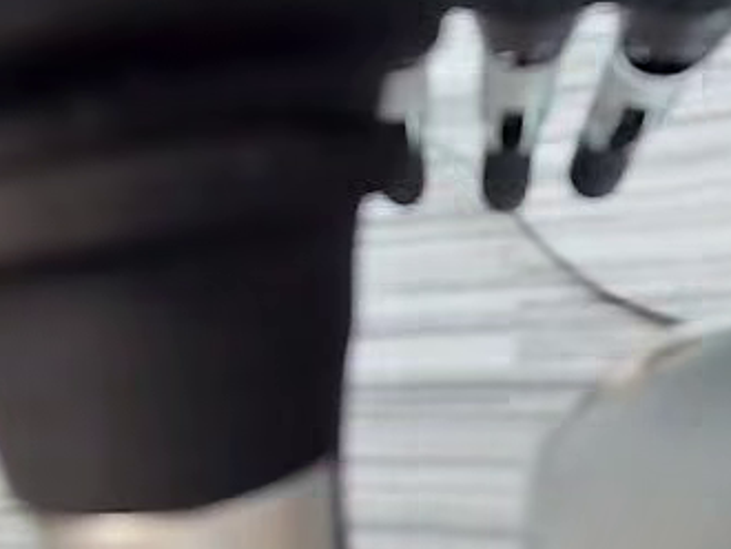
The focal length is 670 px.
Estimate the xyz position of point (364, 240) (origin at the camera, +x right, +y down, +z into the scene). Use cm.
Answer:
(-0.1, -3.2, 66.1)

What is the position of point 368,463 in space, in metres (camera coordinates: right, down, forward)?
(0.003, 0.162, 0.558)

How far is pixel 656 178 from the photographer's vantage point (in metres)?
0.584

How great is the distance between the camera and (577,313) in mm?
554

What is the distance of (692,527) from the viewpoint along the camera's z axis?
0.160 meters

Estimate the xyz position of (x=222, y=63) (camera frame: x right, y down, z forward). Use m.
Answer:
(-0.010, -0.014, 0.048)

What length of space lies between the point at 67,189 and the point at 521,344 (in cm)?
53.5

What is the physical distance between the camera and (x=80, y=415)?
0.181ft

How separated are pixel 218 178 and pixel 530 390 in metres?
0.521

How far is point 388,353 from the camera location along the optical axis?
59.8 cm

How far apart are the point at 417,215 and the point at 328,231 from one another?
0.602m

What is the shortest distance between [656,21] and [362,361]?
521mm

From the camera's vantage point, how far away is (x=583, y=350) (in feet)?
1.762

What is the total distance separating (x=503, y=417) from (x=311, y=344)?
0.502 metres

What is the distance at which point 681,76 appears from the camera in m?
0.123

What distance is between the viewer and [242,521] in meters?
0.056

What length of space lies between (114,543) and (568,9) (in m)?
0.086

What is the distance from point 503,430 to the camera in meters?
0.531
